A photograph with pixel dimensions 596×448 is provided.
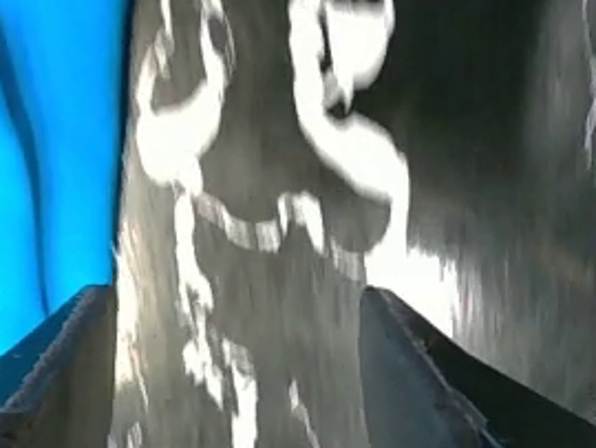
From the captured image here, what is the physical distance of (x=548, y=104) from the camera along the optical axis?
19.7 centimetres

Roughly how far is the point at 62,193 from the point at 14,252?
19 mm

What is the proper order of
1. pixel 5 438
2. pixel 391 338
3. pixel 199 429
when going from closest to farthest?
pixel 5 438, pixel 391 338, pixel 199 429

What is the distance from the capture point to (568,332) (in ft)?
0.70

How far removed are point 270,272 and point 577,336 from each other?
7.6cm

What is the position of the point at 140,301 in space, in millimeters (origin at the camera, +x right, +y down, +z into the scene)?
(-41, 20, 223)

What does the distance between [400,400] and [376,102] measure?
0.327 ft

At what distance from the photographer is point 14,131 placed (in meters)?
0.20

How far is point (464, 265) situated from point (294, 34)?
69mm

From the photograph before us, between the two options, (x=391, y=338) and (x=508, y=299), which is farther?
(x=508, y=299)

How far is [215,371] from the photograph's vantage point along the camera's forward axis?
0.748ft

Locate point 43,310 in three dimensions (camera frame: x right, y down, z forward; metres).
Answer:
(-0.065, 0.022, 0.217)

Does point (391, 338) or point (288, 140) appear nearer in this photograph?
point (391, 338)

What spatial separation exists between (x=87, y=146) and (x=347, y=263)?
0.07 meters

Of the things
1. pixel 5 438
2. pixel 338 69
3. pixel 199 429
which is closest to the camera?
pixel 5 438

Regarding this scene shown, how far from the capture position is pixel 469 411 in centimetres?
9.3

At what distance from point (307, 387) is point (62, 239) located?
2.89 inches

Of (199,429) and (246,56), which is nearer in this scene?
(246,56)

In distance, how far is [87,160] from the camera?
0.20 metres

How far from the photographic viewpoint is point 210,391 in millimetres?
230

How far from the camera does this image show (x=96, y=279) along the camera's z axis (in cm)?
21.7

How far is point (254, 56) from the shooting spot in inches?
7.84

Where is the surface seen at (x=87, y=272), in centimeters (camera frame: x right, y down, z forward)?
(-5.3, 1.2, 21.6)
